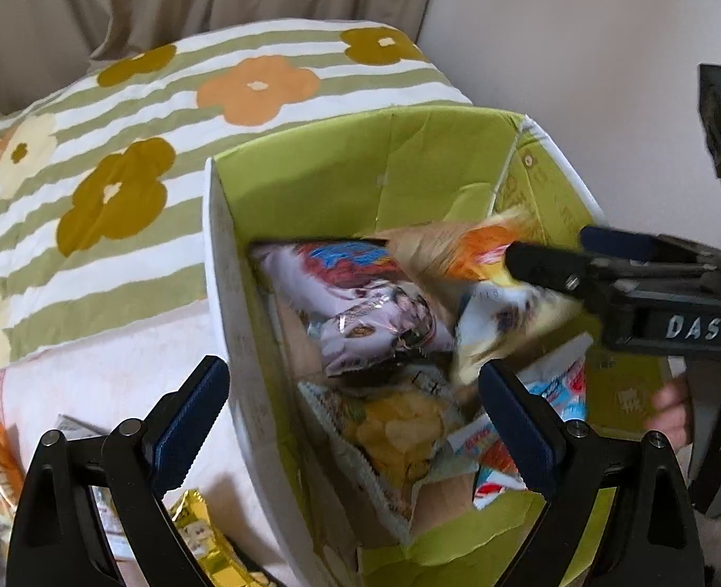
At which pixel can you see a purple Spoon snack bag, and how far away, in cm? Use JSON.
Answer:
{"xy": [355, 307], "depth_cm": 17.7}

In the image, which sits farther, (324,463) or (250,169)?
(324,463)

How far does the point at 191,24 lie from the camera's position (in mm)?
699

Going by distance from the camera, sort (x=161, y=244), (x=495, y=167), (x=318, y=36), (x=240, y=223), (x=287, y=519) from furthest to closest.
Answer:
(x=318, y=36), (x=161, y=244), (x=495, y=167), (x=240, y=223), (x=287, y=519)

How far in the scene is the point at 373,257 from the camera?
0.20m

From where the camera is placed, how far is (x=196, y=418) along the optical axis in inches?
3.32

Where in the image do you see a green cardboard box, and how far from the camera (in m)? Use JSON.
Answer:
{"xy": [334, 170], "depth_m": 0.205}

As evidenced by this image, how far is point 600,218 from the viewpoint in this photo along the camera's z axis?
0.603ft

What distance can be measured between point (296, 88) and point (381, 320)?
2.221 ft

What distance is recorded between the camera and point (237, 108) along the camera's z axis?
1.902ft

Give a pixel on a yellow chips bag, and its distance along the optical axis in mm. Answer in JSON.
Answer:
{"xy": [403, 429], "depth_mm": 173}

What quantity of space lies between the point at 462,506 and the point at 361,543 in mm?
84

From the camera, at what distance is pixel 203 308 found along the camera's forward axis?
0.26 metres

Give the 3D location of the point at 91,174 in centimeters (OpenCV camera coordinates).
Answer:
(-56.8, -23.7, 47.0)

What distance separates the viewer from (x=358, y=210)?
0.803 feet

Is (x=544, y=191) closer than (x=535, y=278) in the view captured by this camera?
No

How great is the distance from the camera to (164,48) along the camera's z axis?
23.84 inches

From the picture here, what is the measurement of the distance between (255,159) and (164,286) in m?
0.35

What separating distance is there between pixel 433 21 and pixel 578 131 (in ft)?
2.25

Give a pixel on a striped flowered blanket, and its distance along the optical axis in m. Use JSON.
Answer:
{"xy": [145, 123], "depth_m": 0.534}

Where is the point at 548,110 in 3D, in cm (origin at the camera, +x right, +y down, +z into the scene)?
(47.8, -44.9, 61.7)
